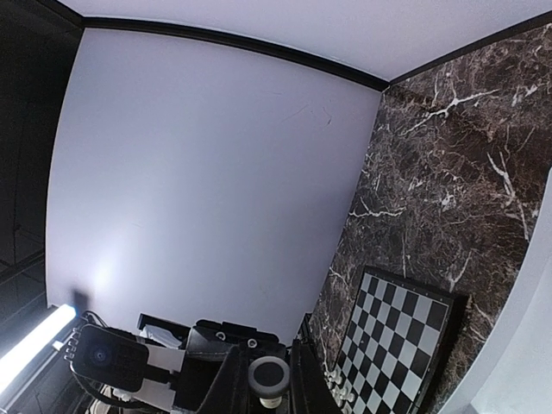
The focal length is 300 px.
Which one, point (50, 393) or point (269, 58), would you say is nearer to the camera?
point (269, 58)

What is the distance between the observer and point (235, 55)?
29.12 inches

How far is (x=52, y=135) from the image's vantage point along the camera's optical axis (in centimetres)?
226.1

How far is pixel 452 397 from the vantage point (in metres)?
0.203

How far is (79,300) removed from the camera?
86.6 centimetres

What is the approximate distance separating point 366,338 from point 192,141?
0.643 metres

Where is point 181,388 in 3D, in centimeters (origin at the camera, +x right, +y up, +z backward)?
(-5.6, -11.6, -16.1)

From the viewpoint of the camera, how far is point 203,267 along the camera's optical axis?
2.786 ft

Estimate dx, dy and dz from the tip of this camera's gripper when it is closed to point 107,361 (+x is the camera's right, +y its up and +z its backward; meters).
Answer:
(-0.104, -0.047, -0.060)

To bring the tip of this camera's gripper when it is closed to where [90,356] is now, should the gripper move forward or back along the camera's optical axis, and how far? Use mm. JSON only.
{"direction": "forward", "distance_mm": 55}

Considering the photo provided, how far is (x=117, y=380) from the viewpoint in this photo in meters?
0.150

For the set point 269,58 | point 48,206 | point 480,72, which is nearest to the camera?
point 480,72

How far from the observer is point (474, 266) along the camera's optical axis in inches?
10.96

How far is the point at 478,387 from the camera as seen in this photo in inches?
7.93

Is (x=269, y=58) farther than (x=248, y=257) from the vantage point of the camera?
No

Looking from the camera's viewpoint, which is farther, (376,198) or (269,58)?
(269,58)

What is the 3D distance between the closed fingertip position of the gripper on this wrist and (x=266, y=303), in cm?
81.7

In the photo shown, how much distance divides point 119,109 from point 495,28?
898mm

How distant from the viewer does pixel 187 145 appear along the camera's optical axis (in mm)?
783

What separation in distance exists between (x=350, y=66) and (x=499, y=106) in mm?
517

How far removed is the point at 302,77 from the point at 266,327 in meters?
0.757

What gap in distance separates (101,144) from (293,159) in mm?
570

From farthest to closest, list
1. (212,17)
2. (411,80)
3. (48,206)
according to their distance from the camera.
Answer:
(48,206) → (212,17) → (411,80)

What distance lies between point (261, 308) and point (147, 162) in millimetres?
553

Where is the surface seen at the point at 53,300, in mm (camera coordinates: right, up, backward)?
(-799, -346, -866)

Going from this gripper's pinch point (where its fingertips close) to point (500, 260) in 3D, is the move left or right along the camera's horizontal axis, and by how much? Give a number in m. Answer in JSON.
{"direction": "right", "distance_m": 0.243}

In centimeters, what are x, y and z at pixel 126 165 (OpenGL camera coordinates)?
(-41.2, 12.3, -78.7)
